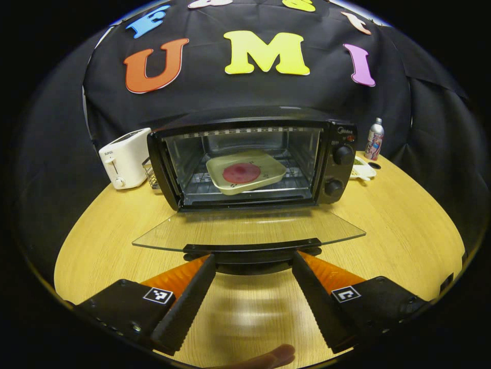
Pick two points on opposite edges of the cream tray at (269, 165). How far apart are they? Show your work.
Real size ≈ 13.9 cm
Edges: (211, 179), (280, 163)
Apparent size = sqrt((280 - 211)^2 + (179 - 163)^2) = 71 px
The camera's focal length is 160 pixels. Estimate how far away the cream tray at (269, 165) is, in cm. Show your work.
Distance from the camera = focal length * real size / apparent size = 160 * 13.9 / 71 = 31.3 cm
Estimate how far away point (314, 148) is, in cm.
23.7
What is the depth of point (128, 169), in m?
0.34
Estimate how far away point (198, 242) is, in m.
0.24
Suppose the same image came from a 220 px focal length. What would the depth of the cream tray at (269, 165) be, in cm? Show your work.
Distance from the camera = focal length * real size / apparent size = 220 * 13.9 / 71 = 43.1 cm
